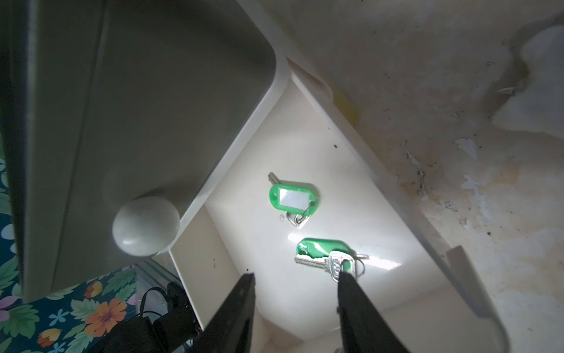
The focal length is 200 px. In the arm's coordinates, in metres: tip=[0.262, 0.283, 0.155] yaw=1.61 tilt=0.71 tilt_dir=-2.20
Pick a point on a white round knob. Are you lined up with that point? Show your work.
White round knob: at (144, 226)
Spot straight below the gripper: (342, 239)
Offset right in the picture ≈ -0.058 m
Offset up in the picture ≈ 0.026 m
Picture right, in the arm's axes = (cos(yaw), sin(yaw)) = (cos(1.61), sin(1.61)) = (-0.039, 0.999)
Picture up, in the arm's axes = (-sin(yaw), cos(yaw)) = (-0.999, -0.039)
Move = offset right * picture right + offset up * picture up = -0.058 * (-0.039, 0.999) + 0.026 * (-0.999, -0.039) = (-0.024, -0.059) m
Goal = tip + move = (0.262, 0.283) + (-0.024, -0.059) = (0.238, 0.224) m
Distance to move = sqrt((-0.024)^2 + (-0.059)^2) = 0.064 m
Lined up (within 0.02 m)? 0.064 >= 0.02, so no
